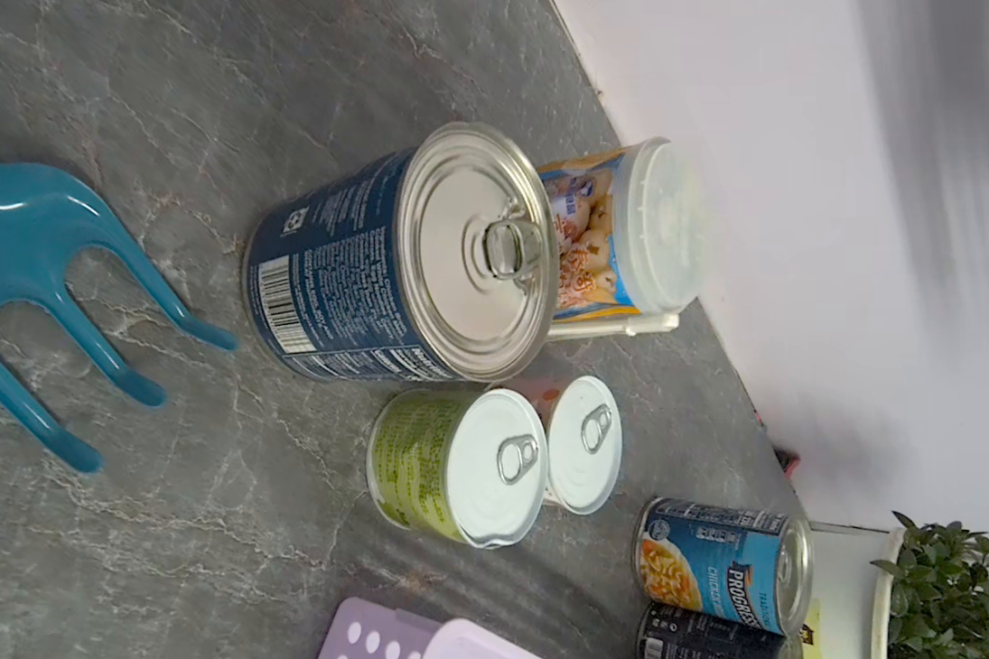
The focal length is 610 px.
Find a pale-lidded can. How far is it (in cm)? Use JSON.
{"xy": [456, 447], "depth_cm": 28.0}
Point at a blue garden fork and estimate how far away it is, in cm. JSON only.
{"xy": [11, 218], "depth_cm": 20.6}
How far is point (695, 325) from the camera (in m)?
0.586
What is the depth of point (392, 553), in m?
0.335
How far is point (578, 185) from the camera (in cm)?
24.6
